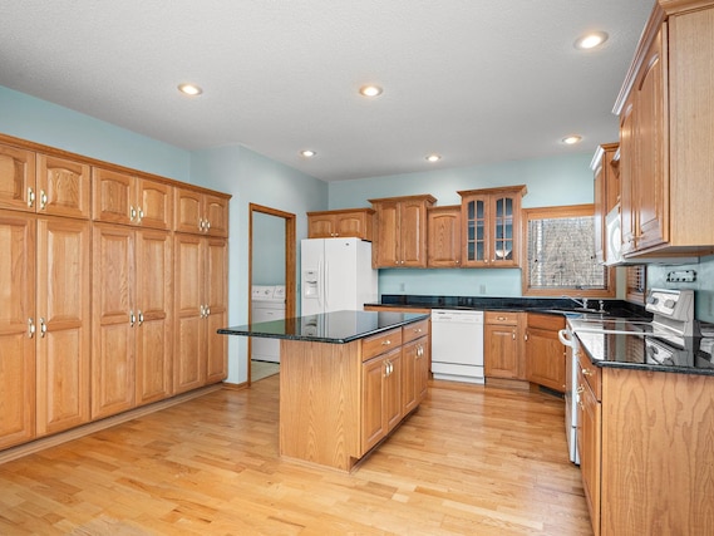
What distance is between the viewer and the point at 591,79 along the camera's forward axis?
295cm

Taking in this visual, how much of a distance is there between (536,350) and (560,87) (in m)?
2.62

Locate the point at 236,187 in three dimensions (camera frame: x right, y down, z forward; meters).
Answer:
(-1.34, -0.89, 4.48)

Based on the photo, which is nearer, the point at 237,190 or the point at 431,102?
the point at 431,102

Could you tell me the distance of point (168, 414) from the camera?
3.62 metres

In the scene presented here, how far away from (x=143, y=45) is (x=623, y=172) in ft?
9.84

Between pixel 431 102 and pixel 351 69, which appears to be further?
pixel 431 102

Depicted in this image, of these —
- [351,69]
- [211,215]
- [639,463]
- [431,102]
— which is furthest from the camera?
[211,215]

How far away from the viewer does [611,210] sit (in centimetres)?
292

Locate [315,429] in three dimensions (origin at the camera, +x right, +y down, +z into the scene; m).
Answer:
(-0.27, 1.05, 2.64)

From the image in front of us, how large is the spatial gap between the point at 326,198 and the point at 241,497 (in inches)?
183

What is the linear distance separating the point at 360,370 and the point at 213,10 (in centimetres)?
221

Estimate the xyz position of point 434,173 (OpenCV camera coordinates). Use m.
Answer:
(1.06, -1.28, 5.54)

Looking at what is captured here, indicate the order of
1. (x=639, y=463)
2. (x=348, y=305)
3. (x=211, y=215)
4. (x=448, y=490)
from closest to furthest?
(x=639, y=463), (x=448, y=490), (x=211, y=215), (x=348, y=305)

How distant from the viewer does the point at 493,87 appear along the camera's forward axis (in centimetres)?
307

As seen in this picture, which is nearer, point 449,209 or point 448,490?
point 448,490

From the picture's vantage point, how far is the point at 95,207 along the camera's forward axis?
3.17 m

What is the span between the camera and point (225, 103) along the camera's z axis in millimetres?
3360

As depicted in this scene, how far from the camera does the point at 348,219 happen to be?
18.3 feet

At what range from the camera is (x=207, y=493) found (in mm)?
2294

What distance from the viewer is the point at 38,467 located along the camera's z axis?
2.59 m

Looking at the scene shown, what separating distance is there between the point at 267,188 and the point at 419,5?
10.3 feet

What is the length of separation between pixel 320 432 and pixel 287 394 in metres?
0.33
